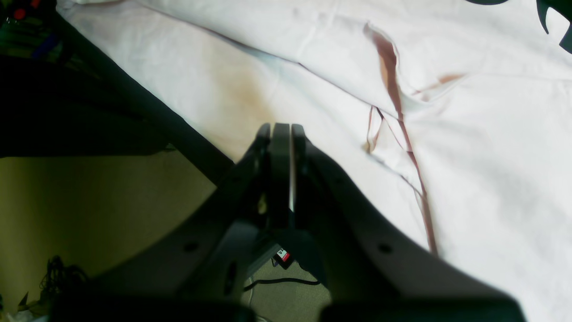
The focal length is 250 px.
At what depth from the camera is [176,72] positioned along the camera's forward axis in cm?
25.8

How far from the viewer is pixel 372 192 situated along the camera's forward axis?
192 millimetres

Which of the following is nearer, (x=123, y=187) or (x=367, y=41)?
(x=367, y=41)

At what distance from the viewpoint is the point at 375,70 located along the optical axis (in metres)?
0.183

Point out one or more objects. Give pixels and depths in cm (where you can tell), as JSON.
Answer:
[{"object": "T-shirt", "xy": [469, 157], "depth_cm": 16.4}, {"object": "yellowish floor", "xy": [89, 201]}]

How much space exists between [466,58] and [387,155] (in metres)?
0.081

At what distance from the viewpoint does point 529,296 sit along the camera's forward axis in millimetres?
158

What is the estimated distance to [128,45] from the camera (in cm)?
28.1

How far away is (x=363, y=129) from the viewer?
0.191 meters

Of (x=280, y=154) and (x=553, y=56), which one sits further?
(x=553, y=56)

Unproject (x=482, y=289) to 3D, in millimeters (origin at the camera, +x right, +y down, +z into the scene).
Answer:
(39, 25, 48)

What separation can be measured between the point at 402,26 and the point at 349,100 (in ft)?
0.204

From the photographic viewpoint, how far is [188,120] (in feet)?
0.840

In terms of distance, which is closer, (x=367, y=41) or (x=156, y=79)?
(x=367, y=41)

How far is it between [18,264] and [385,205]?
61.85 inches

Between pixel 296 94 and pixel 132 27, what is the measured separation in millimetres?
219

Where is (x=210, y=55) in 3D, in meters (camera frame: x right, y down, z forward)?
(-0.075, -0.104, 0.241)

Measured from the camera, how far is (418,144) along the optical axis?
0.566 ft
